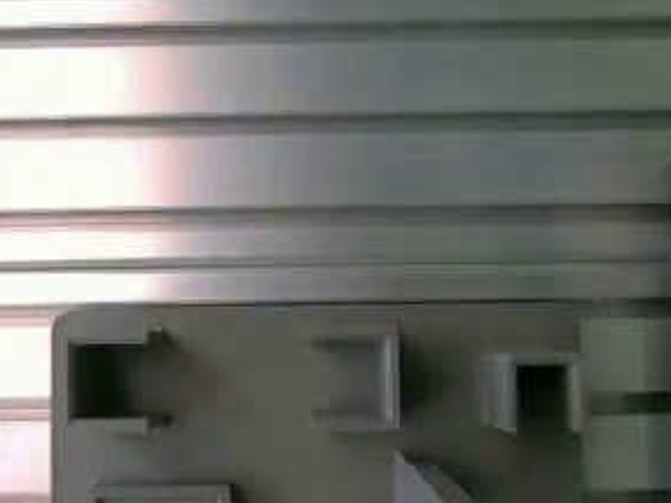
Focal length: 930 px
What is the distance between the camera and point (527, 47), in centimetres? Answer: 40.2
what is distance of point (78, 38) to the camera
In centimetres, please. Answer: 39.8
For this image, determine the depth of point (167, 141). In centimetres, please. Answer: 39.3
